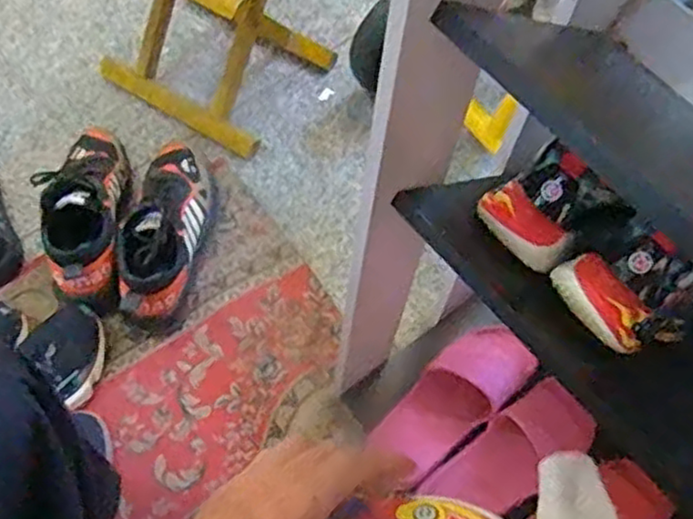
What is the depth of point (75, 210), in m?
0.838
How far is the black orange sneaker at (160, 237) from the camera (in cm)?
88.7
